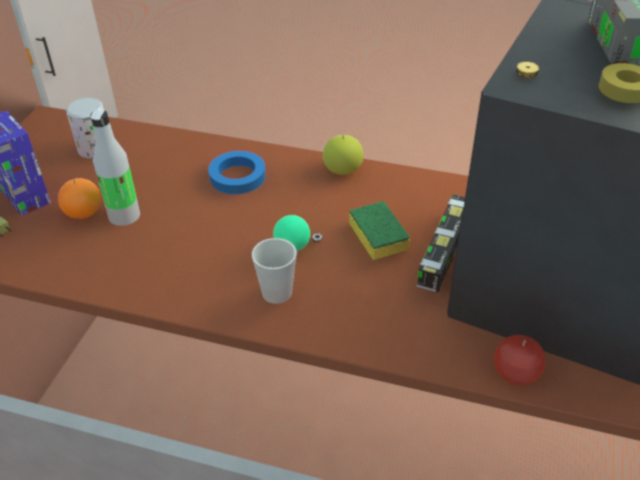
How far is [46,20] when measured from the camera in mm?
2425

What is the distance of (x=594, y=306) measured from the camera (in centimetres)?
107.6

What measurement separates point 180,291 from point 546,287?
0.610 metres

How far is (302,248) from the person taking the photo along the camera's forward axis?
1341 mm

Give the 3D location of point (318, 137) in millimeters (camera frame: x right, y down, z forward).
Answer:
(-6, -395, 2847)

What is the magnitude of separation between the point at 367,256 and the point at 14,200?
2.256 feet

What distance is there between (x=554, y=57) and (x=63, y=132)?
1097 millimetres

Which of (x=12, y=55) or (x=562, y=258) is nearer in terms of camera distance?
(x=562, y=258)

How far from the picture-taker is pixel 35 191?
143.1 centimetres

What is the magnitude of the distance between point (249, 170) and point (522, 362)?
0.712 m

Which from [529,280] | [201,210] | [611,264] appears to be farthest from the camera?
[201,210]

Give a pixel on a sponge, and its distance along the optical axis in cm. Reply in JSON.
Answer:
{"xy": [379, 230], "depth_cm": 134.7}

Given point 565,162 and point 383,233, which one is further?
point 383,233

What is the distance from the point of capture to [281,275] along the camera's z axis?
47.55 inches

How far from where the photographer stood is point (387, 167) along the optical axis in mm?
1541

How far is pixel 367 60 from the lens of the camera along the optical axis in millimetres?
3277

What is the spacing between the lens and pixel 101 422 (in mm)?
954

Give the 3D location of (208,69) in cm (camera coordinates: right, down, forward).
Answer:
(-48.8, -74.6, 323.7)
